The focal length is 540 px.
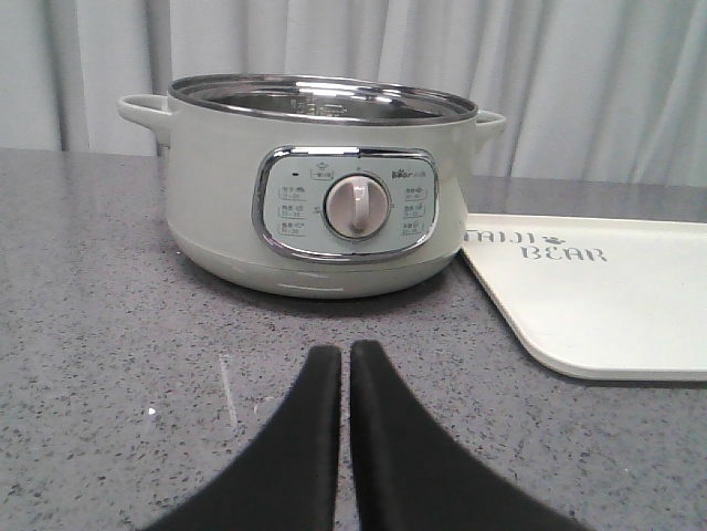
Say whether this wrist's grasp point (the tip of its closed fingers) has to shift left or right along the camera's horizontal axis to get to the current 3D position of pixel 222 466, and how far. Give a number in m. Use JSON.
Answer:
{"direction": "left", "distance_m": 0.055}

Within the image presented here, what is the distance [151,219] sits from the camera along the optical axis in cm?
52.8

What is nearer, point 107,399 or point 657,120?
point 107,399

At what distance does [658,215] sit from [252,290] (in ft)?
1.695

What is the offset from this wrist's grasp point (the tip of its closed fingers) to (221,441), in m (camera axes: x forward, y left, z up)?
(0.143, 0.058, -0.066)

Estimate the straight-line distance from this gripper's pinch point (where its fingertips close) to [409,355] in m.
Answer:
0.228

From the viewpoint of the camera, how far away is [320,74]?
72.5 centimetres

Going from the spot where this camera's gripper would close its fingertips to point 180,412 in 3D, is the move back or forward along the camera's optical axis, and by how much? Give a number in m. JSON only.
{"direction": "forward", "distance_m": 0.160}

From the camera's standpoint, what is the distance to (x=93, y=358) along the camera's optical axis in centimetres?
31.7

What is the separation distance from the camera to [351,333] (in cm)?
36.0

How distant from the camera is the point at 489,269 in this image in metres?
0.459

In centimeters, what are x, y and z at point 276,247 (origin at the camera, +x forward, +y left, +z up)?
(34.4, 4.1, -0.4)

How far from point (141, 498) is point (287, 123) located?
0.210 metres

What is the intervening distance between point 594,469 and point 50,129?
2.441 feet

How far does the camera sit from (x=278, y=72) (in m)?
0.723

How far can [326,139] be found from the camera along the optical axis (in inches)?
12.91

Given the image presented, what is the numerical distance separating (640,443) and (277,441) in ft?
0.897

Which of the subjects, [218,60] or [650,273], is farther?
[218,60]

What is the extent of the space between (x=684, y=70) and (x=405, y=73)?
0.377 meters

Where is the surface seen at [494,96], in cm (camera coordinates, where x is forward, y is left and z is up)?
(74.0, -20.6, 19.5)

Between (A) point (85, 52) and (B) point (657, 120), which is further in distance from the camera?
(B) point (657, 120)

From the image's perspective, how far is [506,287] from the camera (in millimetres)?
426

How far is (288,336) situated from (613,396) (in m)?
0.197

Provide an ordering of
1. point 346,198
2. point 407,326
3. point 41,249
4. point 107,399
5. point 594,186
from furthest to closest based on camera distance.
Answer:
point 594,186 → point 41,249 → point 407,326 → point 346,198 → point 107,399

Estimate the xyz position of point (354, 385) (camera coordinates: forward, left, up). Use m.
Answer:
(0.100, -0.002, -0.026)

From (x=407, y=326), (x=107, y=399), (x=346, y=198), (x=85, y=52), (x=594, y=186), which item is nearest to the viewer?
(x=107, y=399)

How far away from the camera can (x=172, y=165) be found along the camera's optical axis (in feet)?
1.290
